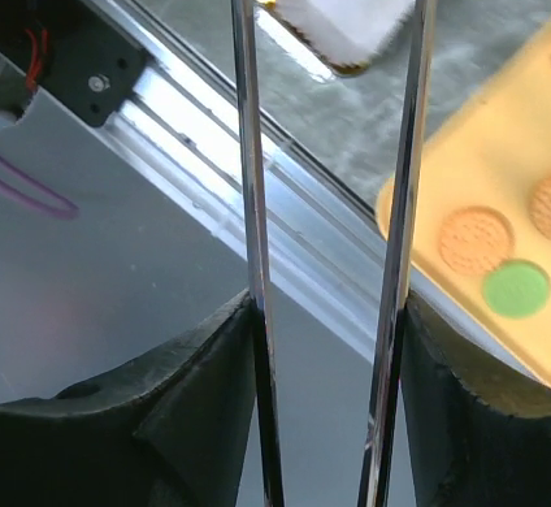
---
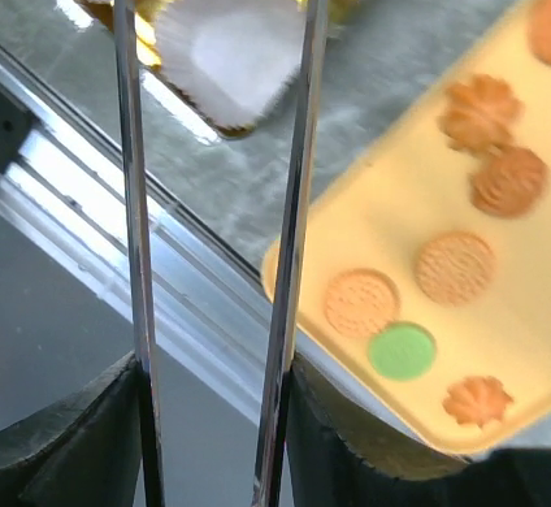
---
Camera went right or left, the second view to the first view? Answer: left
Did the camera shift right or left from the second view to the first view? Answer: left
